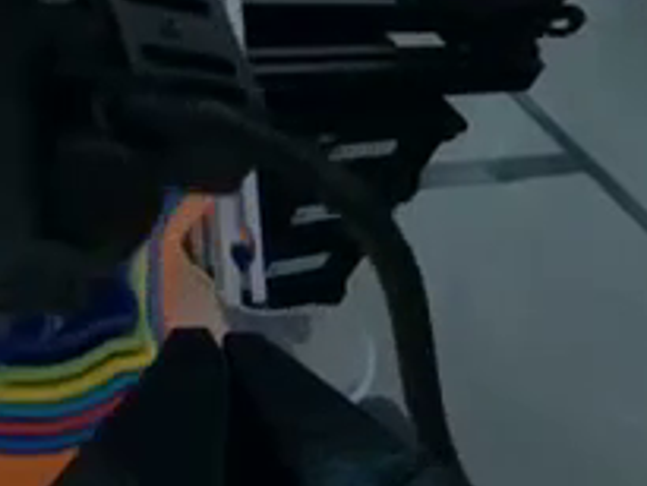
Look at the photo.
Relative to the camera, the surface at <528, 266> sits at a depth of 82.9 in.
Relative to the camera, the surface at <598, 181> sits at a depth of 97.4 in.
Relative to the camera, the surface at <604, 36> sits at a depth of 123.4 in.
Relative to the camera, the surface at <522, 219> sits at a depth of 87.5 in.
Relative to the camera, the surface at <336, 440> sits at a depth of 3.2 in.
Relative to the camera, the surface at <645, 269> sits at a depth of 89.5 in.
